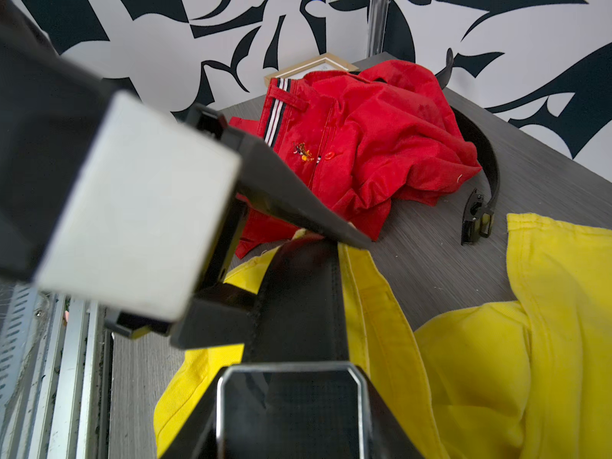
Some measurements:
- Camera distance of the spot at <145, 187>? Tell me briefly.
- Somewhere near 2 inches.
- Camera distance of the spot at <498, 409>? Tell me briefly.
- Somewhere near 8 inches.
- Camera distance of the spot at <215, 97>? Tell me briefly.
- Somewhere near 26 inches.
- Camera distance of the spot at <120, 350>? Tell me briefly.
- Somewhere near 12 inches.
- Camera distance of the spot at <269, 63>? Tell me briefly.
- Somewhere near 26 inches.
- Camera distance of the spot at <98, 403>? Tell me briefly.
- Somewhere near 11 inches.
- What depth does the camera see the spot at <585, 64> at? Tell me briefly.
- Somewhere near 15 inches.
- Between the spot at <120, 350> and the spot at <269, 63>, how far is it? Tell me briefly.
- About 26 inches, straight-line.
